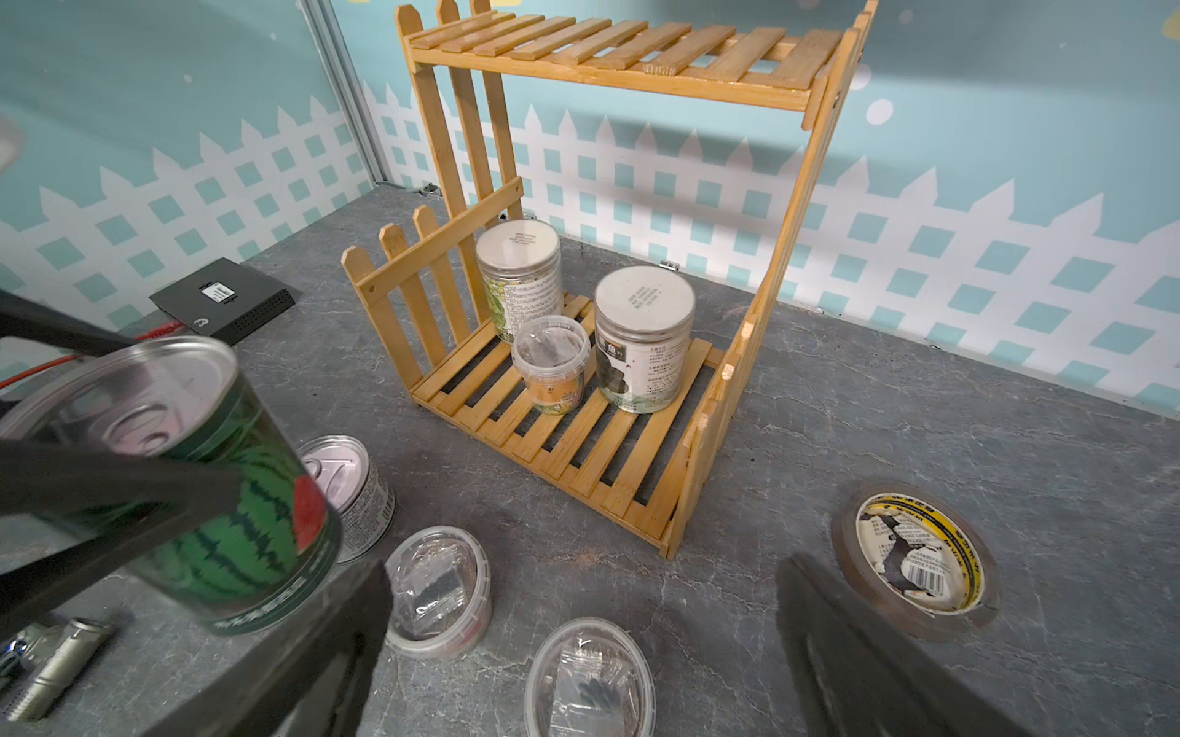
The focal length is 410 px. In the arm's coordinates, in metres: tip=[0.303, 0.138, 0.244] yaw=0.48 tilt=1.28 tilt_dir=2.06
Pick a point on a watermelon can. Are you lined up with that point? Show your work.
Watermelon can: pixel (242, 510)
Spot straight below the gripper: (594, 724)
Gap right in the picture ≈ -0.149 m
Gap up in the picture ≈ 0.050 m
Picture right, in the arm's axes = (cos(yaw), sin(yaw)) = (cos(0.48), sin(0.48)) = (0.887, 0.462)
Picture up, in the arm's axes = (-sin(yaw), cos(yaw)) = (-0.462, 0.887)
Move = gap right × picture right + gap up × picture up = -0.149 × (0.887, 0.462) + 0.050 × (-0.462, 0.887) = (-0.155, -0.024) m
Goal = tip + move = (0.303, 0.138) + (-0.155, -0.024) = (0.148, 0.114) m
Distance to move = √((-0.155)² + (-0.024)²) = 0.157 m
Lined up (within 0.02 m)? 0.157 ≥ 0.02, so no
